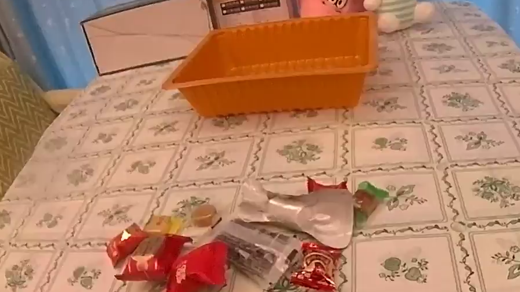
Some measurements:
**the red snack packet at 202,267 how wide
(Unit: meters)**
roughly 0.030 meters

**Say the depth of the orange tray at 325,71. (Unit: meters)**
About 0.480 meters.

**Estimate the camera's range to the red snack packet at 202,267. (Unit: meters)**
Around 0.335 meters.

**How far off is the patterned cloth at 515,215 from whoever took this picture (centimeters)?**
Estimated at 36.9 centimeters.

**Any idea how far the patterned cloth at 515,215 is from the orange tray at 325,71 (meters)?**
It's about 0.262 meters.

